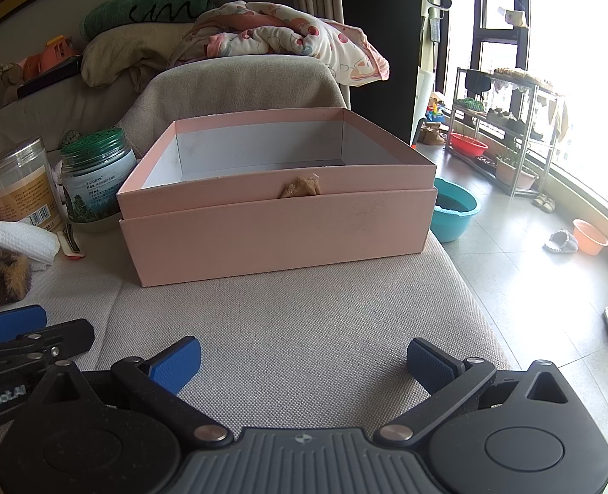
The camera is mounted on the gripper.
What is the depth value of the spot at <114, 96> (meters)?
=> 0.831 meters
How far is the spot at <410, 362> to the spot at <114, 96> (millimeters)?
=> 1129 millimeters
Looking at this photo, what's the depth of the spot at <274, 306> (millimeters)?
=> 179 millimeters
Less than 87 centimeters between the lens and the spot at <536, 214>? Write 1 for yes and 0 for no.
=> 0
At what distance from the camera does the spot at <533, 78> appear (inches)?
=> 51.4 inches
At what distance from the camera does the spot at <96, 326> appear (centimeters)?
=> 15.9 centimeters
